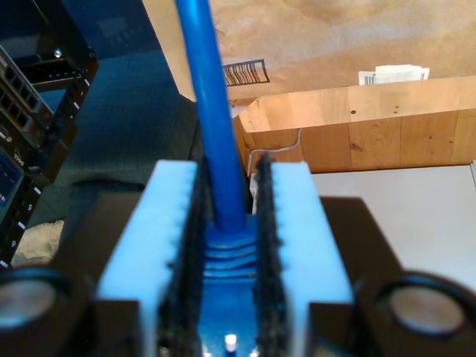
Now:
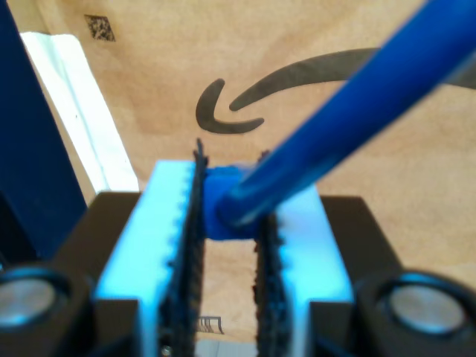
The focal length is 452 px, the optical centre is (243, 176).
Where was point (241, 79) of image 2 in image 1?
out of view
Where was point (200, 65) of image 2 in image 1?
out of view
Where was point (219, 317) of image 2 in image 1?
[262, 60]
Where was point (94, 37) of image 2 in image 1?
out of view
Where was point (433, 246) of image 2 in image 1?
out of view
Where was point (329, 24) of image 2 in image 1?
out of view
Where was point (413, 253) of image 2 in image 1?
out of view
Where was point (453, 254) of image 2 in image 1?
out of view
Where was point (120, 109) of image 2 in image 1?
out of view
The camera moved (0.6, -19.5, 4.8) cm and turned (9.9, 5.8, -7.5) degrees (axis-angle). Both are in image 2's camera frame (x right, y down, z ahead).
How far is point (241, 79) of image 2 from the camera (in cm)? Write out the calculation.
Match in image 1: out of view, so can't triangulate
Depth ≈ 31.6 cm
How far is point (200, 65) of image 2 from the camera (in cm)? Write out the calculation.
Match in image 1: out of view, so can't triangulate
Depth ≈ 31.3 cm
